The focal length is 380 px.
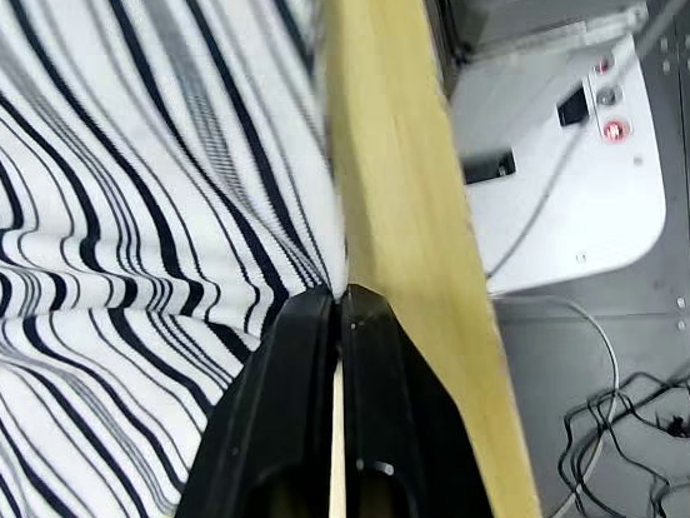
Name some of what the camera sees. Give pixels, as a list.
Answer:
- white box [558, 143]

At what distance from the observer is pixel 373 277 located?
109 millimetres

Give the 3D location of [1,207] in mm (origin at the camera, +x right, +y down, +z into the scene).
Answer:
(-111, -17, 124)

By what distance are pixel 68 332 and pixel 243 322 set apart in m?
0.060

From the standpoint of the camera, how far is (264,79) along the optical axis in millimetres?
106

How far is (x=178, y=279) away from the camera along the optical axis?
112 millimetres

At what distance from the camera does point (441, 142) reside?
0.111m

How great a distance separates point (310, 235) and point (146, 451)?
9.1 centimetres

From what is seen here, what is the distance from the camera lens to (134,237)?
113mm

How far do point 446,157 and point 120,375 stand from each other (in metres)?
0.122

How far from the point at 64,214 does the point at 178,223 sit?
0.040 meters

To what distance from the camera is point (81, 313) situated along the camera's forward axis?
12.0 cm

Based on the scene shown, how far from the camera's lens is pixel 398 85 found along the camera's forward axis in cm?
11.2

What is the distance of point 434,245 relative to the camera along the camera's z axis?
0.109m

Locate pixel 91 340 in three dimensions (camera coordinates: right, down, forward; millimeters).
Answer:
(-80, 26, 120)
